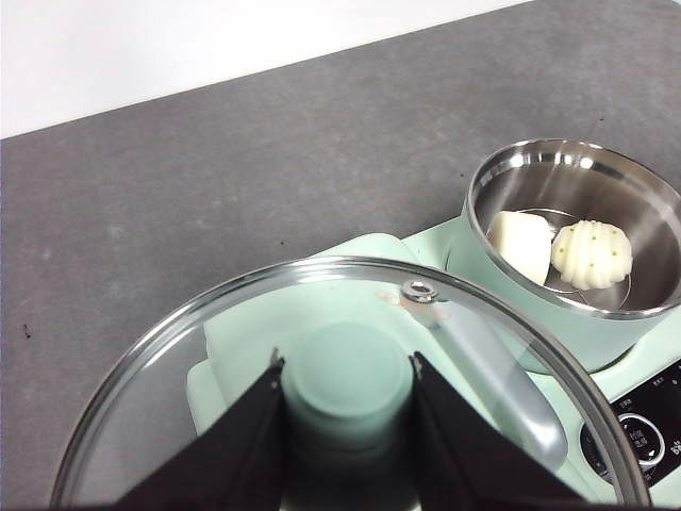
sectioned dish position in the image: no sectioned dish visible
